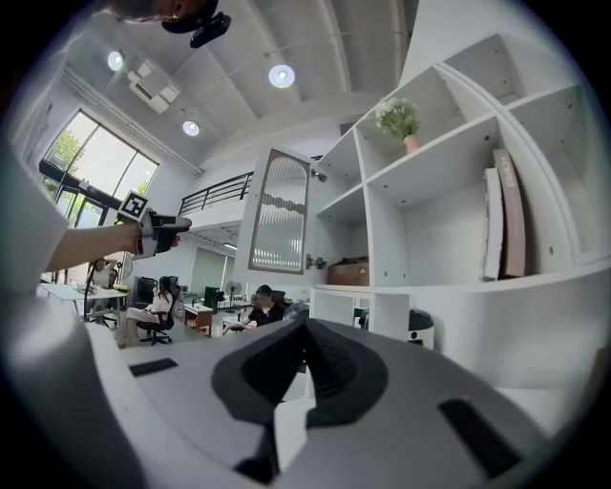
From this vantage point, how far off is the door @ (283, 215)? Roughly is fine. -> 55 cm
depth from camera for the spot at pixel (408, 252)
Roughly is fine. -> 46 cm
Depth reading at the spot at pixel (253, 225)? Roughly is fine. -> 49 cm
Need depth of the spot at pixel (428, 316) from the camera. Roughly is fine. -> 87 cm
